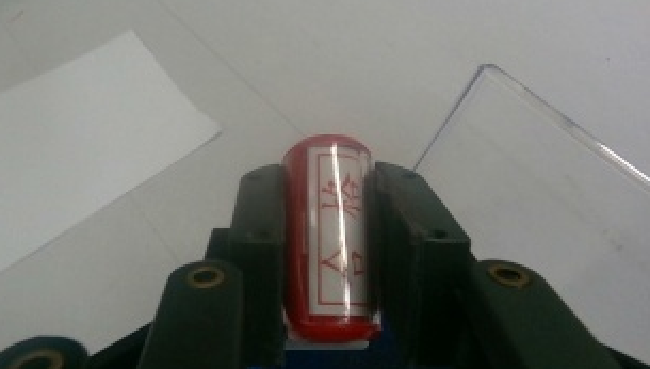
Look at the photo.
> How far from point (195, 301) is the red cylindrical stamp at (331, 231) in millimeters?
32
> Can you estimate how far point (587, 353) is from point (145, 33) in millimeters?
297
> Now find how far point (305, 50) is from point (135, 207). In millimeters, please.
140
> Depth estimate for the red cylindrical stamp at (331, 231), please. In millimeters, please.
86
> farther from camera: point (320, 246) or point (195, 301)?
point (320, 246)
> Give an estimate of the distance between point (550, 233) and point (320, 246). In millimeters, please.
178
